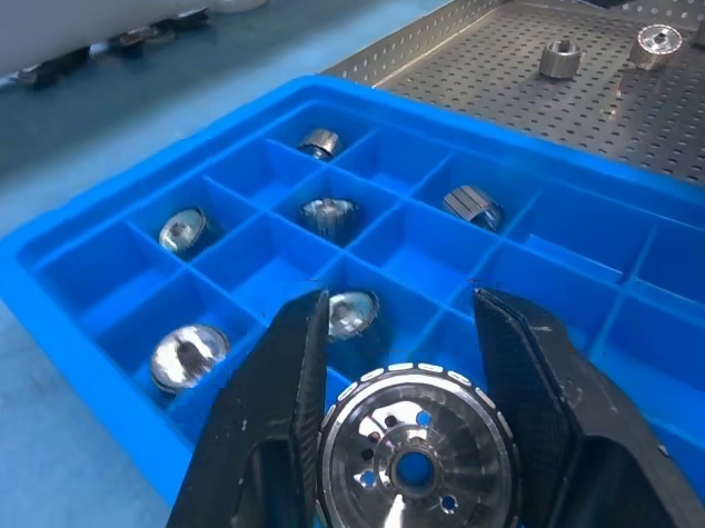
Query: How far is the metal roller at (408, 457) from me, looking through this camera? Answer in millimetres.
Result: Roughly 81 millimetres.
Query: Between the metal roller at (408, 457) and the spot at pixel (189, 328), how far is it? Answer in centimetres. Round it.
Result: Roughly 14 centimetres.
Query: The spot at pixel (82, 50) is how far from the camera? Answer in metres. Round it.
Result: Roughly 0.50 metres.
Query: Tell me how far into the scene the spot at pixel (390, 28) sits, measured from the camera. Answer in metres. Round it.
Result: Roughly 0.53 metres.
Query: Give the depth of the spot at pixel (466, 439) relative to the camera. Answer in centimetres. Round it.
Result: Roughly 8 centimetres.
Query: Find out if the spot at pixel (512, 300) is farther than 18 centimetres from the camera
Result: No.
